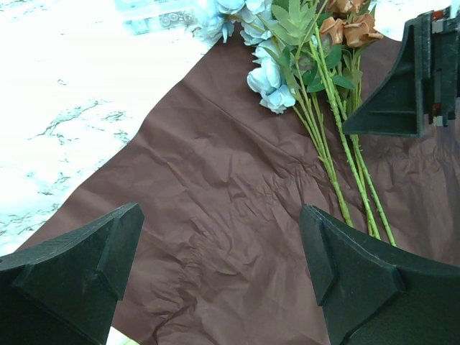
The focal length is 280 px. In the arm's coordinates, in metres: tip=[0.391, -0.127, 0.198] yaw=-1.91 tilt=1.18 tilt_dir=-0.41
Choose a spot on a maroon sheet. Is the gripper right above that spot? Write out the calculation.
Maroon sheet: at (221, 172)
Spot straight below the gripper: (203, 238)
Offset right in the image ≈ 0.019 m
Offset up in the image ≈ 0.077 m
Image right, in the arm's axes = (cos(yaw), sin(yaw)) = (cos(-1.91), sin(-1.91)) = (-0.333, -0.943)
Image up, in the arm's axes = (-sin(yaw), cos(yaw)) = (0.943, -0.333)
Move = offset right × image right + offset up × image up = 0.019 × (-0.333, -0.943) + 0.077 × (0.943, -0.333) = (0.066, -0.044) m
Target = tip + move = (0.391, -0.127) + (0.066, -0.044) = (0.457, -0.171) m
Length of the move = √(0.066² + (-0.044)²) = 0.079 m
Lined up (within 0.02 m)? 0.079 ≥ 0.02, so no
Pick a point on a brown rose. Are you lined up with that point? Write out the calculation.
Brown rose: at (360, 32)
Spot straight below the gripper: (203, 238)
Offset right in the image ≈ 0.189 m
Offset up in the image ≈ 0.252 m
Image right, in the arm's axes = (cos(yaw), sin(yaw)) = (cos(-1.91), sin(-1.91)) = (-0.333, -0.943)
Image up, in the arm's axes = (-sin(yaw), cos(yaw)) = (0.943, -0.333)
Move = offset right × image right + offset up × image up = 0.189 × (-0.333, -0.943) + 0.252 × (0.943, -0.333) = (0.175, -0.262) m
Target = tip + move = (0.391, -0.127) + (0.175, -0.262) = (0.566, -0.389) m
Length of the move = √(0.175² + (-0.262)²) = 0.315 m
Lined up (within 0.02 m)? 0.315 ≥ 0.02, so no
